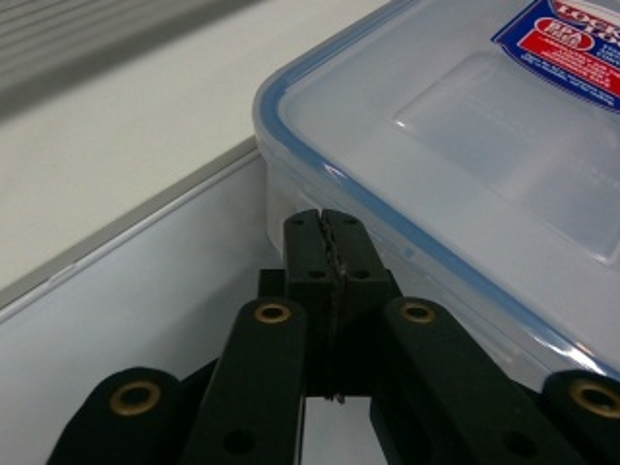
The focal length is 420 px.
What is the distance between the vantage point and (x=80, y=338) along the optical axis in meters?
0.141

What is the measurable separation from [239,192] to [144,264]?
49 millimetres

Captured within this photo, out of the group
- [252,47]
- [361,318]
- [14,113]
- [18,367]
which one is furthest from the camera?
[252,47]

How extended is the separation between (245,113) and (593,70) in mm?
128

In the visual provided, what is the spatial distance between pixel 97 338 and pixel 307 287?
0.100 m

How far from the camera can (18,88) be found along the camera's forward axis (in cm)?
17.7

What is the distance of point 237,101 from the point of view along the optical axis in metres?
0.191

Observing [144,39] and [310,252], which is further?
[144,39]

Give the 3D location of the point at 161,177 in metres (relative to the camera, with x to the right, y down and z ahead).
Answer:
(-0.059, -0.022, 0.164)

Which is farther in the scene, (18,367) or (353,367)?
(18,367)

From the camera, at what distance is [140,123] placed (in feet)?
0.579

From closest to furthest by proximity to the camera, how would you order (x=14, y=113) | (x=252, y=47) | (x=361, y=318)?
(x=361, y=318) < (x=14, y=113) < (x=252, y=47)

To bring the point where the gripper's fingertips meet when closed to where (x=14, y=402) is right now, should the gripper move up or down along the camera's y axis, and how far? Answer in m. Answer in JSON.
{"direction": "down", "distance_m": 0.047}

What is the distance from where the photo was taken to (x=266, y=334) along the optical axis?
0.221ft

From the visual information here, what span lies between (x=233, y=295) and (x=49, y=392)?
6.8cm

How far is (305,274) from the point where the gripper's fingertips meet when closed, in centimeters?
3.2

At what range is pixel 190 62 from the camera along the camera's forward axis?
19.9cm

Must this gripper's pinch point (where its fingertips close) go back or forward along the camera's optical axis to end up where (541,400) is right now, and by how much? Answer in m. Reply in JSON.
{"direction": "back", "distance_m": 0.053}

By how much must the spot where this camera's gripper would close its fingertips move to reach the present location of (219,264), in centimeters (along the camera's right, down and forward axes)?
(-3.7, 0.5, 4.7)

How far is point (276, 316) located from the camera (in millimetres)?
74

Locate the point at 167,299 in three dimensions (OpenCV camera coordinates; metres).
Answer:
(-0.053, 0.025, 0.152)

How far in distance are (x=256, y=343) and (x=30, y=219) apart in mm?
127

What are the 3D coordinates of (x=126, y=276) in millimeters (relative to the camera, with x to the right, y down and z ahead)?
(-69, 16, 154)

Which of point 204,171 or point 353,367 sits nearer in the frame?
point 353,367

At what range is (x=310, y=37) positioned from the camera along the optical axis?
22.1 centimetres

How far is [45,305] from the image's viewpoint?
0.145m
